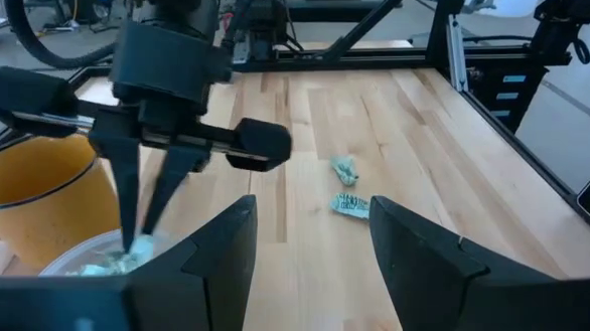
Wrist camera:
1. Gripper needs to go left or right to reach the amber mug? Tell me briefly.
Left, that's it.
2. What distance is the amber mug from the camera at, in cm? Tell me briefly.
25.7 cm, roughly.
